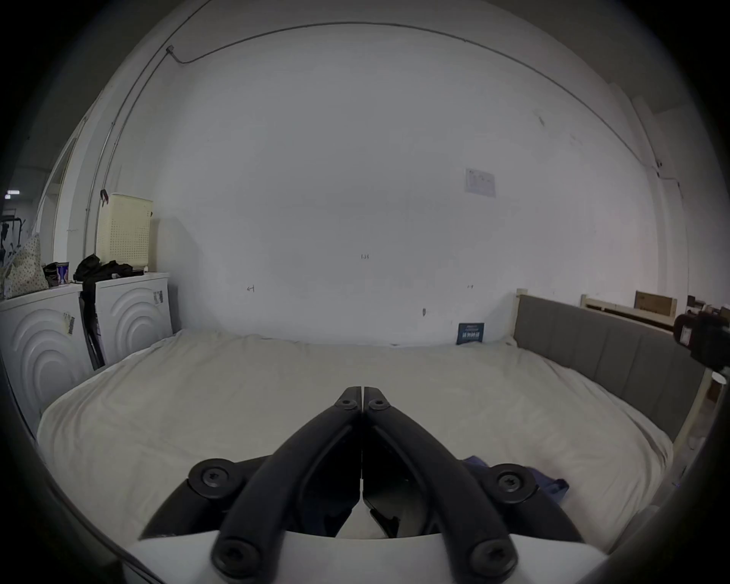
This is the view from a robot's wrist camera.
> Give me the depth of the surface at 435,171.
106.2 cm
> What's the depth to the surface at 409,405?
58.8 cm
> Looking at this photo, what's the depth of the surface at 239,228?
108.7 cm
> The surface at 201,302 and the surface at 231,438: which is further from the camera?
The surface at 201,302
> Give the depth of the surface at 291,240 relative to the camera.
110.3 cm
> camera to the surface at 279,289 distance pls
113.4 cm
